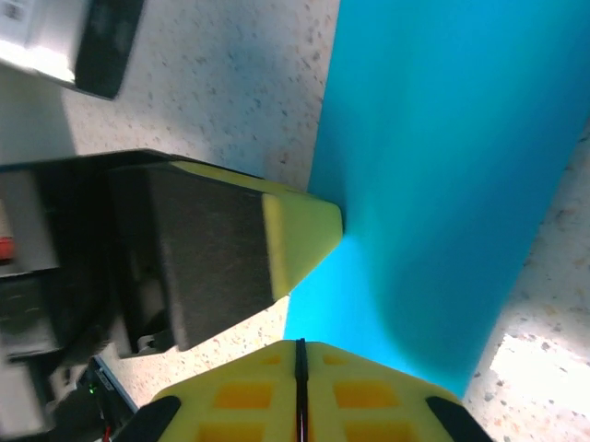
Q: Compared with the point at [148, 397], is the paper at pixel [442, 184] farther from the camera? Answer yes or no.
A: No
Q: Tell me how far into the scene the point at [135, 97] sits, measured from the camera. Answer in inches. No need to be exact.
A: 10
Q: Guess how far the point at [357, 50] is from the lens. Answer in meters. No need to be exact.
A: 0.12
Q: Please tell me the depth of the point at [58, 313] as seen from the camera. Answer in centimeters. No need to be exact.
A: 8
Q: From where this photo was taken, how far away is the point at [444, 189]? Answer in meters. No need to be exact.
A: 0.11
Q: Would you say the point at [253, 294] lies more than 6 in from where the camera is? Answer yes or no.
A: No
